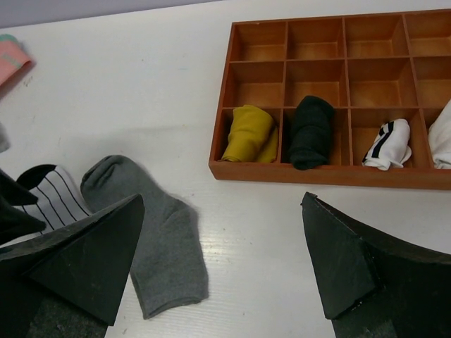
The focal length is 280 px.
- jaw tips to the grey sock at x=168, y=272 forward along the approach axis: 4 centimetres.
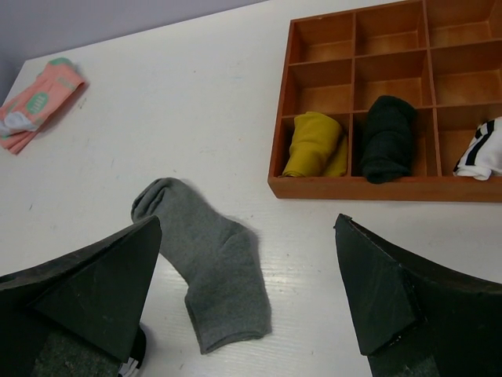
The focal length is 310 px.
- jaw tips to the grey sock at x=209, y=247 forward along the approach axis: 10 centimetres.
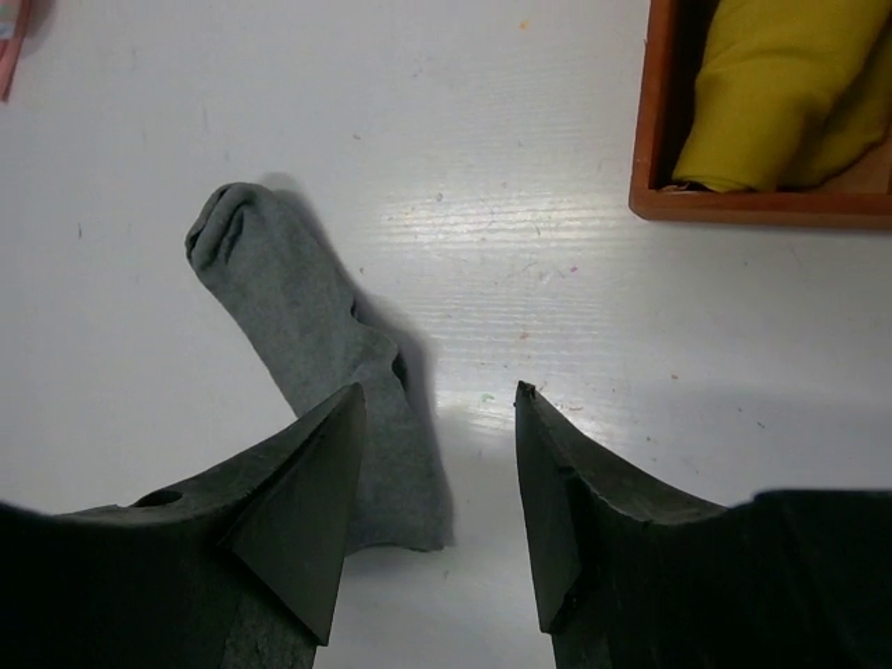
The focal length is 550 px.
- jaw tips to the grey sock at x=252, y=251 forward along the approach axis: 17 centimetres.
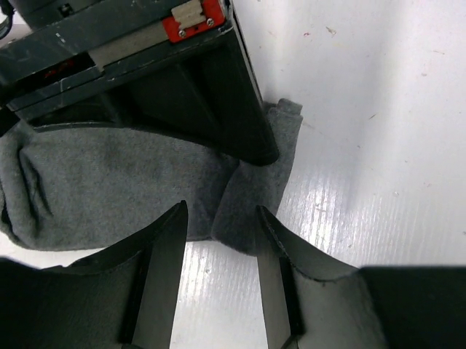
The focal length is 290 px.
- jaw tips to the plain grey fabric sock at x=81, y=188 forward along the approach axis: 3 centimetres.
